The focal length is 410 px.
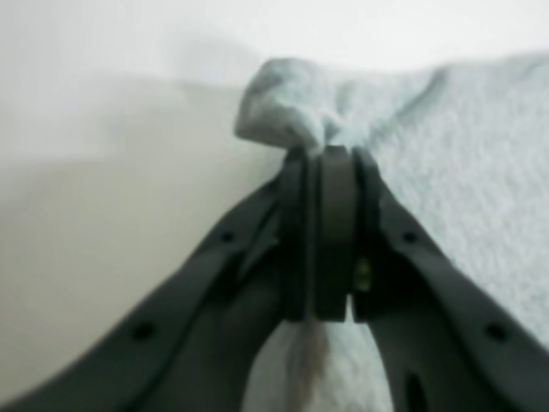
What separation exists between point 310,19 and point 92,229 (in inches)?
4.07

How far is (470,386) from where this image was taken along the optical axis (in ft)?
0.182

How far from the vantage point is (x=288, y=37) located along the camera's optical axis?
0.145 metres

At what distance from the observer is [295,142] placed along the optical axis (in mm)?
116

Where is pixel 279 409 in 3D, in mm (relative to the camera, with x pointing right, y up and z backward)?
(2, -63, -129)

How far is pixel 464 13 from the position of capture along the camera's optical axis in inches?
5.81

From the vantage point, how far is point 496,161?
0.472 feet

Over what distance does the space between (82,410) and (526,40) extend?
17.9 centimetres

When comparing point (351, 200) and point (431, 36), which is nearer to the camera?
point (351, 200)

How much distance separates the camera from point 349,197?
0.092 metres

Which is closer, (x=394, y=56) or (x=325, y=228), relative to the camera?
(x=325, y=228)

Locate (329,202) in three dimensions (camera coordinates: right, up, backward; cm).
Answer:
(1.3, 0.1, -9.1)

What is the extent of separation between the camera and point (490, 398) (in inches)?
1.98

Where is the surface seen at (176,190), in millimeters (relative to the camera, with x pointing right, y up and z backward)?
(-32, 5, -141)

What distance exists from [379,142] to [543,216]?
70 millimetres

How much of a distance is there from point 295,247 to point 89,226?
8.0 centimetres

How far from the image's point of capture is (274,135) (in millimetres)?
119

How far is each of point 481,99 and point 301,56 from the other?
2.76 inches

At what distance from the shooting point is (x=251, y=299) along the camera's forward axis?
8.8 centimetres

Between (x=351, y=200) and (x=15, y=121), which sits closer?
(x=351, y=200)

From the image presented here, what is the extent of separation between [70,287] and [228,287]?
0.270 ft
